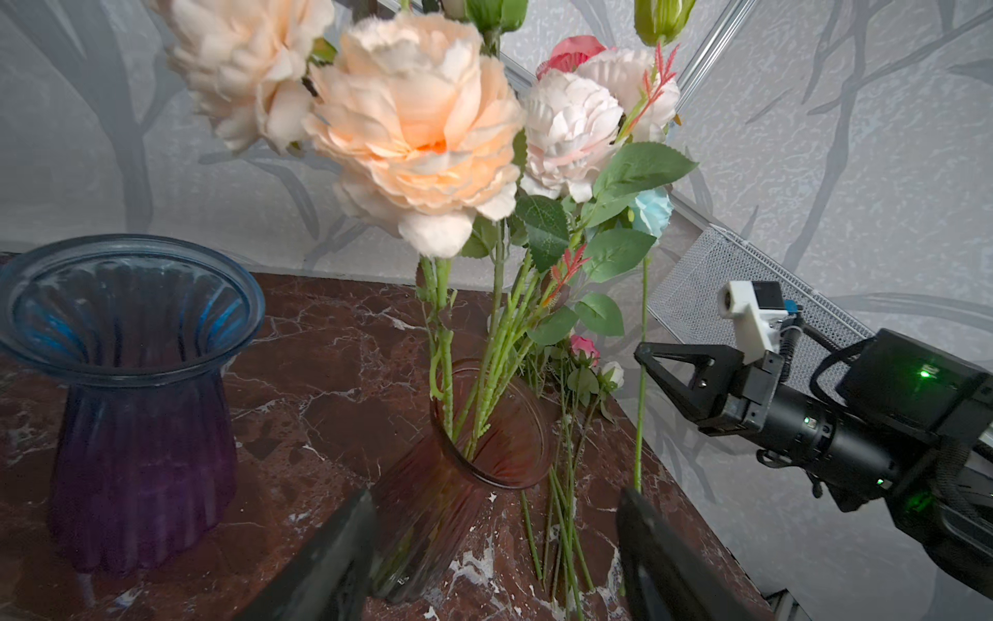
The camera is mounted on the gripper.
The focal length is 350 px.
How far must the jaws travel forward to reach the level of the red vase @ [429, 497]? About 111 mm.
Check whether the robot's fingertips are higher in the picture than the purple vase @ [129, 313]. No.
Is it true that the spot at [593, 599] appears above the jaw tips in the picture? No.
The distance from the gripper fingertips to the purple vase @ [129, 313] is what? About 246 mm.
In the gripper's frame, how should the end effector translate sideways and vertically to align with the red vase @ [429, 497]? 49 mm left; 147 mm down.
